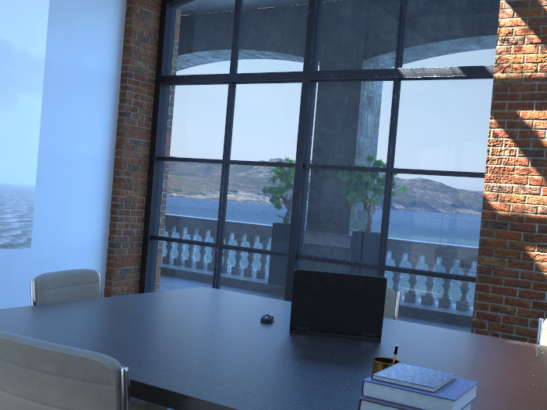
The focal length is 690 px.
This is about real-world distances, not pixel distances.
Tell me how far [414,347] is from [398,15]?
3.81 metres

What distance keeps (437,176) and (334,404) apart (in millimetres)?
3991

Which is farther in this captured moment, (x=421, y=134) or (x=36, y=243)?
(x=36, y=243)

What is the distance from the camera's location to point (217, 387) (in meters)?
2.03

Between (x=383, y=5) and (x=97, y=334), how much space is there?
436 cm

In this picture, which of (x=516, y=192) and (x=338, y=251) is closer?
(x=516, y=192)

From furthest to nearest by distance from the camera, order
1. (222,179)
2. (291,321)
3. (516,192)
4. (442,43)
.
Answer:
(222,179) → (442,43) → (516,192) → (291,321)

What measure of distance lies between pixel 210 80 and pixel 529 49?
124 inches

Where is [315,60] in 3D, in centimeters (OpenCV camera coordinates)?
(39, -133, 633)

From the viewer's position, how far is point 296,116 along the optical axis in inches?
253

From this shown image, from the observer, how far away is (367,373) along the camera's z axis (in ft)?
7.74

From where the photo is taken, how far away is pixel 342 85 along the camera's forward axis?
6180mm

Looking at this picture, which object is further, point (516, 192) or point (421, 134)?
point (421, 134)

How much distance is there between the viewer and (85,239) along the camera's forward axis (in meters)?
6.71

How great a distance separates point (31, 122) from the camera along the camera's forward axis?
6077mm

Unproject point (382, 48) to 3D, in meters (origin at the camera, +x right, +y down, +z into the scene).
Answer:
(0.94, -1.35, 5.99)

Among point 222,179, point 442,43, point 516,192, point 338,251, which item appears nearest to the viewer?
point 516,192

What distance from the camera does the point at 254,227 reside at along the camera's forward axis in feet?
21.7

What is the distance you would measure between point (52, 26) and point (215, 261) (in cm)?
265

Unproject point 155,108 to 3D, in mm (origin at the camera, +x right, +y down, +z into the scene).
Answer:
(-1233, -1009, 7217)

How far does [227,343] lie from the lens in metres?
2.64

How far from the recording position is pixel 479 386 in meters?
2.30

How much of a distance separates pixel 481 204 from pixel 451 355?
2.95 metres
